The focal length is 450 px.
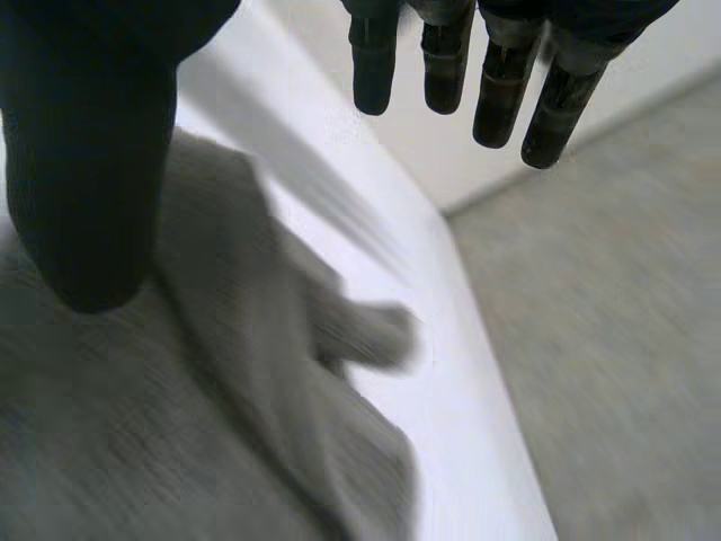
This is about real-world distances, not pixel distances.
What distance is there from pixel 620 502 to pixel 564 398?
14.5 cm

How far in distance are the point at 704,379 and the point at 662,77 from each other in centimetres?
51.8

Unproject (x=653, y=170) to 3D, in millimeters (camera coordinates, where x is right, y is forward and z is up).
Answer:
(505, 746, 163)

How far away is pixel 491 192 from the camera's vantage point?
921mm

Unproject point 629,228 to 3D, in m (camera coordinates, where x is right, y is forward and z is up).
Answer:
(0.449, 0.725, 0.064)

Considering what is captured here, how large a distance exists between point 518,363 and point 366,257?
0.414m

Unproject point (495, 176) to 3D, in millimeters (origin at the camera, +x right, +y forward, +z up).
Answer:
(278, 888, 181)

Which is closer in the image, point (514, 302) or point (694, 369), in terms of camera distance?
point (694, 369)

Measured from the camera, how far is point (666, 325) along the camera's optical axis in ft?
2.068

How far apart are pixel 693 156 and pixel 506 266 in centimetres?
34.4

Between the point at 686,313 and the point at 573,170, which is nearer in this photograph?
the point at 686,313

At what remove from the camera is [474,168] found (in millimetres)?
862

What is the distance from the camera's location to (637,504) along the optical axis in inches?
22.03

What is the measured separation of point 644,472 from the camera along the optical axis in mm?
569

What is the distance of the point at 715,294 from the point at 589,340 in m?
0.174

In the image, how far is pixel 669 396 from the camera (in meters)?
0.590

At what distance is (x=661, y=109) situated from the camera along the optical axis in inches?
31.20

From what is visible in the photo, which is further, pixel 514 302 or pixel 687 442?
pixel 514 302

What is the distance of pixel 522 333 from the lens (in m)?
0.747

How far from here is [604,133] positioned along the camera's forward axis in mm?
837

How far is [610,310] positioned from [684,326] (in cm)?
9.6
